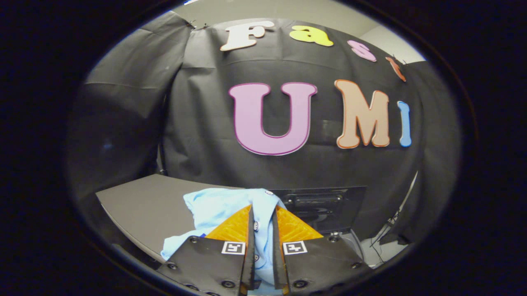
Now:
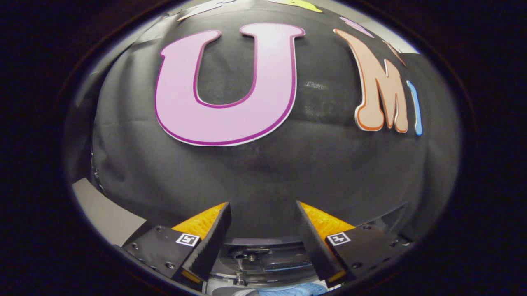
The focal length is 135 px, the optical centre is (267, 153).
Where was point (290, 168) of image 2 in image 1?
[305, 166]
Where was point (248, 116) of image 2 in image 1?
[287, 142]
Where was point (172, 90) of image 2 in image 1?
[246, 125]
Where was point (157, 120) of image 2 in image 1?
[236, 140]
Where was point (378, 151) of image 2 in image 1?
[358, 159]
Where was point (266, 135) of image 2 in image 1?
[293, 152]
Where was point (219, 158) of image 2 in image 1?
[272, 160]
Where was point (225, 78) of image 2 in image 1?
[276, 123]
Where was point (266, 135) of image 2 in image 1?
[293, 151]
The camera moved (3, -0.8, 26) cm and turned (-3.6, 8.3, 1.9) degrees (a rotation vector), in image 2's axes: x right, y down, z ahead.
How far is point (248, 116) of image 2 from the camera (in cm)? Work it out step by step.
Match in image 1: (287, 142)
Lens distortion: too large to triangulate
Depth by eye ≈ 19.3 cm
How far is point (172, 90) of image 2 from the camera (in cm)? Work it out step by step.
Match in image 1: (246, 125)
Lens distortion: too large to triangulate
Depth by eye ≈ 17.2 cm
